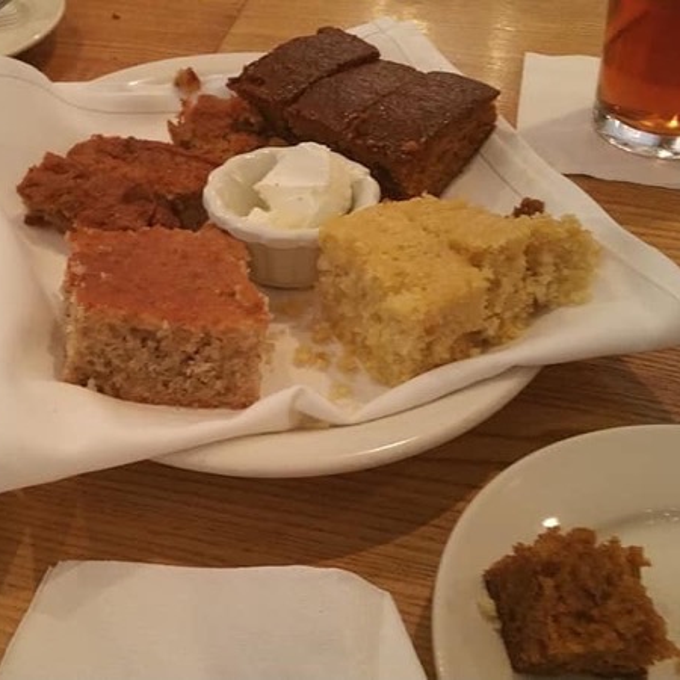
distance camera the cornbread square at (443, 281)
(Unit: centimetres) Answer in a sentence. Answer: The cornbread square at (443, 281) sits about 51.2 cm away.
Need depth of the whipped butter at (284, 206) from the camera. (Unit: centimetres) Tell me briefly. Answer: Around 57.8 cm.
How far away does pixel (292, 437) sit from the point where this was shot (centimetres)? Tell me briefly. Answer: Roughly 48.4 cm.
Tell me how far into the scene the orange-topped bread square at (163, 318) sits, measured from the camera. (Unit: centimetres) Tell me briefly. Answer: Maybe 50.2 cm.
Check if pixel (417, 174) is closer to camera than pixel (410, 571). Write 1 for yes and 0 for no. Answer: 0
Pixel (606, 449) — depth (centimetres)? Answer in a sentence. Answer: It's about 47.2 cm away.
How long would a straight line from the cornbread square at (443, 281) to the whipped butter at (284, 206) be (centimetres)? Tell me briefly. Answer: Close to 9.1 cm.
